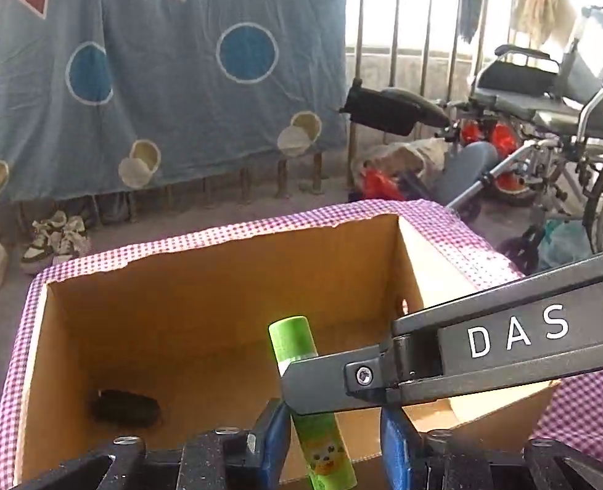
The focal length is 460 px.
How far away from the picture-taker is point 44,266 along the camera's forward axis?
4.293ft

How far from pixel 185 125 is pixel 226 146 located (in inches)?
6.38

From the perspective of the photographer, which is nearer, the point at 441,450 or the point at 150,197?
the point at 441,450

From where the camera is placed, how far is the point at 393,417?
0.115 meters

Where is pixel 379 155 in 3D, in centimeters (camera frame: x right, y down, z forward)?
(28.2, -33.3, 167.5)

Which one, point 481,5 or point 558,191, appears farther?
point 481,5

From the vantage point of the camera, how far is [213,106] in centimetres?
147.5

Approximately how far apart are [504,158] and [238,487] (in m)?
1.122

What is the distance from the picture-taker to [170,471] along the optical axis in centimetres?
8.9

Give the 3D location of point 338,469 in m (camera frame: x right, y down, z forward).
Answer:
(0.011, 0.070, 0.132)

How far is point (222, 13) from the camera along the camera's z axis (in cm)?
133.5

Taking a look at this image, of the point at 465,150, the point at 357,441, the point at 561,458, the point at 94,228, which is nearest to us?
the point at 561,458

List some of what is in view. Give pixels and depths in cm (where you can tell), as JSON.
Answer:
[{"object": "pink checked cloth", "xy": [600, 414], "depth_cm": 31.3}, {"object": "blue patterned sheet", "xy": [107, 81], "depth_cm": 131.4}, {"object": "open cardboard box", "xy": [212, 291], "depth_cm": 37.0}, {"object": "wheelchair", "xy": [551, 100]}]

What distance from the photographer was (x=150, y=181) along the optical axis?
1527 mm

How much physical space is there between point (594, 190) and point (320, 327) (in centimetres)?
109.1

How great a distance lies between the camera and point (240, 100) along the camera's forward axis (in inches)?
58.86

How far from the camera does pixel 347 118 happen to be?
168.6 cm

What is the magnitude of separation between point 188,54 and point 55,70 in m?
0.429
